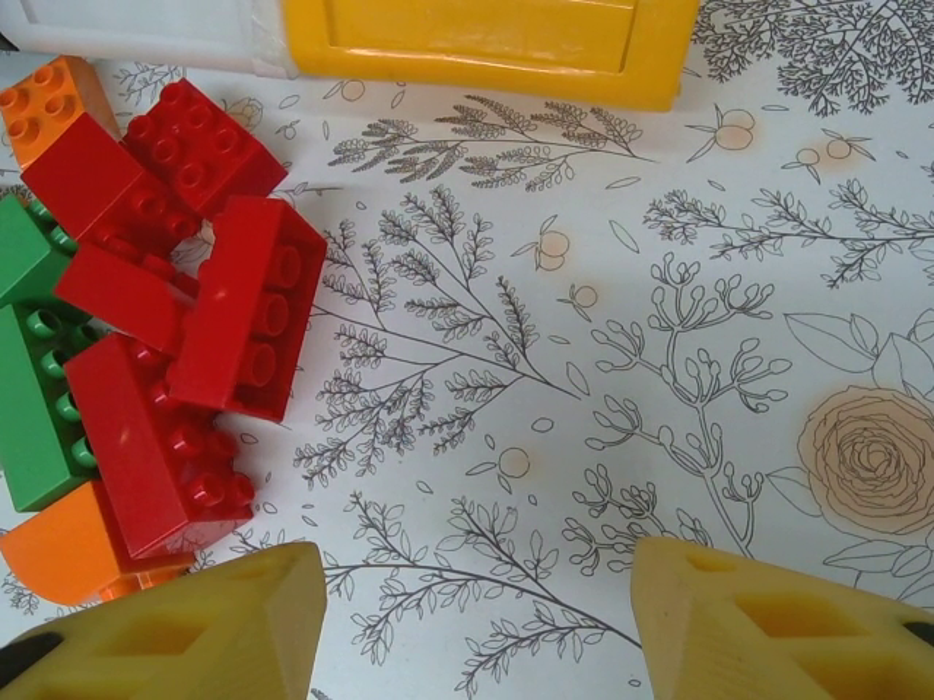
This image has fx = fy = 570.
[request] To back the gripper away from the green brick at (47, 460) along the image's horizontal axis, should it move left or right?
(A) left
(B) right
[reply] B
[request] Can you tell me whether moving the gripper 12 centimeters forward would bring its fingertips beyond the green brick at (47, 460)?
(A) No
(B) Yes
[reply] B
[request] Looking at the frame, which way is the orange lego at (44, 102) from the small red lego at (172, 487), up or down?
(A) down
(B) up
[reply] B
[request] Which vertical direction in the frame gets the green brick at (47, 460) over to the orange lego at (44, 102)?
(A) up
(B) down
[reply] A
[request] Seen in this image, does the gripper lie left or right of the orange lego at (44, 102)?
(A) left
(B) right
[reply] B
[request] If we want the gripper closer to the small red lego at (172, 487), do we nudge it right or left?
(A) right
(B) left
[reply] B
